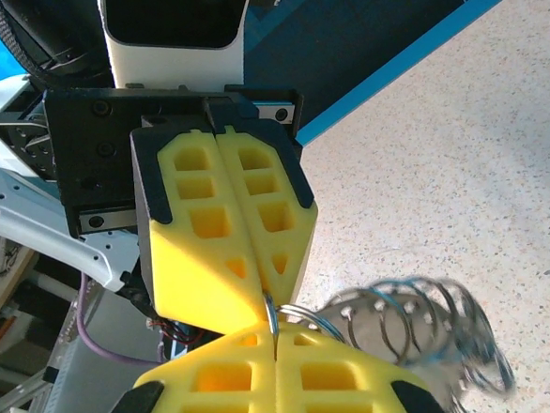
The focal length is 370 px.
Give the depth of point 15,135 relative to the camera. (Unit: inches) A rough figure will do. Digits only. 9
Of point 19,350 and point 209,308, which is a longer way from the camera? point 19,350
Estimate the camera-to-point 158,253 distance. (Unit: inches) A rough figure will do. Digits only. 4
